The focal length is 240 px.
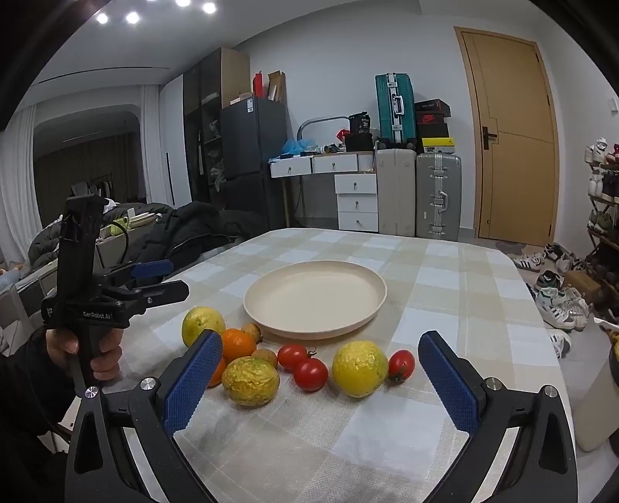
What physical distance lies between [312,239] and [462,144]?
203.1 centimetres

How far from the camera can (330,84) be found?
6.613 ft

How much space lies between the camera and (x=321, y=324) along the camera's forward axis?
11.16 inches

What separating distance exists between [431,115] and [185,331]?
2096mm

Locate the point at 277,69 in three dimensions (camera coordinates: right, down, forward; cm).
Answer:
(-53.4, -249.9, 216.6)

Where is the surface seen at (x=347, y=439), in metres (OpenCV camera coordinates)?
(0.021, 0.129, 0.145)

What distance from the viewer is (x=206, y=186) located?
10.357ft

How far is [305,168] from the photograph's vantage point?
2.02m

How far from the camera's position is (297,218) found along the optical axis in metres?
2.85

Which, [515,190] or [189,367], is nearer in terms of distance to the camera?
[189,367]

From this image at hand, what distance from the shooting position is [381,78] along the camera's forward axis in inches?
55.56

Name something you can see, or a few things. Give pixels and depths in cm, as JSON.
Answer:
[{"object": "tomato", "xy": [310, 373], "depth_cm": 18.8}, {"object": "checked counter", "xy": [437, 279], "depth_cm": 36.7}, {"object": "plate", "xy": [315, 298], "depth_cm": 34.3}, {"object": "round yellow fruit", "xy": [360, 368], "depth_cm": 16.5}]

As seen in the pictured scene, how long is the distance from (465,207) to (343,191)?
120.6 cm

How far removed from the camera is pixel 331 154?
1.89m

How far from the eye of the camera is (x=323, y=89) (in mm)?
2078

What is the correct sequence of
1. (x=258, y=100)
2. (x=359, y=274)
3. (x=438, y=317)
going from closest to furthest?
(x=438, y=317)
(x=359, y=274)
(x=258, y=100)

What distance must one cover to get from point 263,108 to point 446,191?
79.24 inches

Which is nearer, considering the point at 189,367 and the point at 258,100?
the point at 189,367
